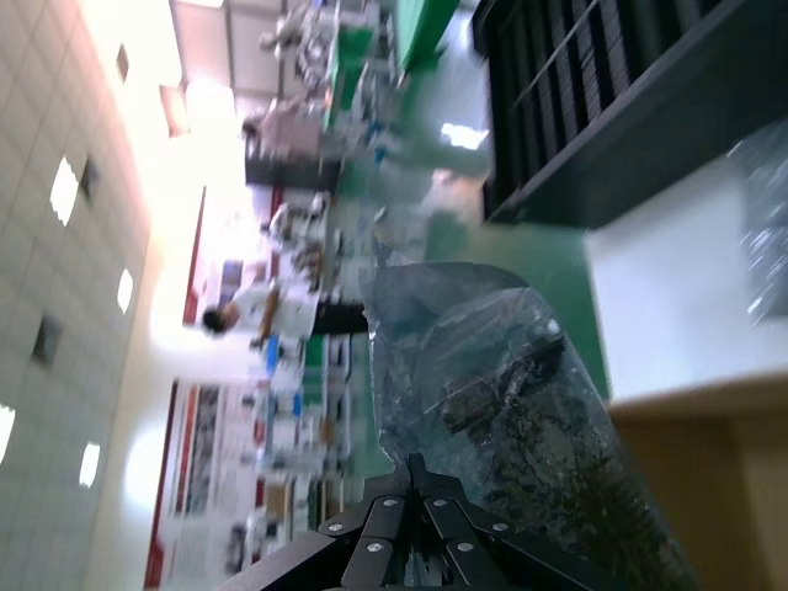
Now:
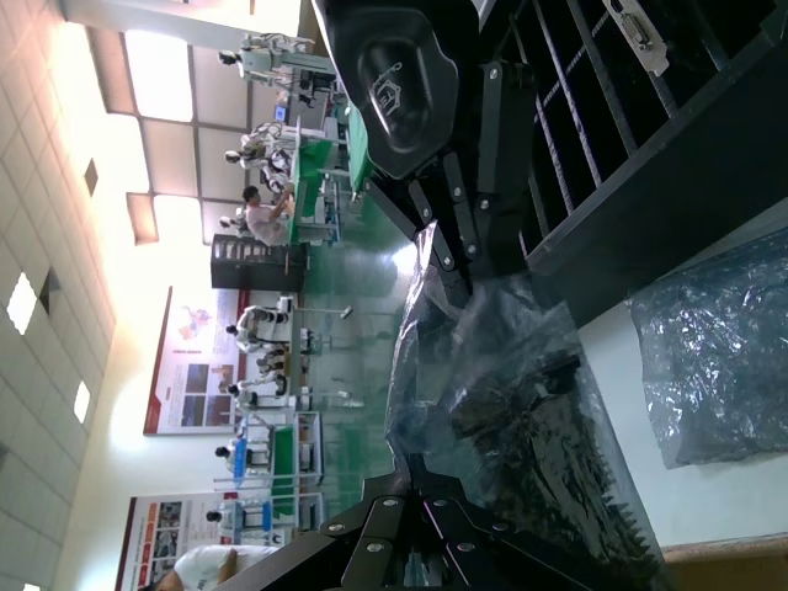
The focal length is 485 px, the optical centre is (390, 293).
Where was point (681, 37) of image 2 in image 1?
out of view
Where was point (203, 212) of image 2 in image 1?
[237, 104]
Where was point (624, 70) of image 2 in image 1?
out of view
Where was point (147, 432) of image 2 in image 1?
[186, 321]
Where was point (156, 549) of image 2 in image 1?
[198, 425]
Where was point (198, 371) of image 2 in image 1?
[233, 266]
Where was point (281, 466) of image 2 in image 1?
[311, 358]
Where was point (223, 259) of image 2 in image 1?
[257, 155]
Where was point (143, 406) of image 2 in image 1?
[182, 298]
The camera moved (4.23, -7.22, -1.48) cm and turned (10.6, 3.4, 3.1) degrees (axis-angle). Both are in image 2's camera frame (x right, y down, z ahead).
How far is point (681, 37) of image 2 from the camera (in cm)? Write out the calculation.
Same point in image 1: out of view, so can't triangulate
Depth ≈ 36.6 cm
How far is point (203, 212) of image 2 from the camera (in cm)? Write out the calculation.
Same point in image 1: (237, 104)
Lens distortion: small
Without the rotation = (237, 104) rotated by (-10.6, -3.4, -3.1) degrees = (206, 208)
Shift in y = 208 - 212 = -4 px, too small to triangulate
Depth ≈ 815.8 cm
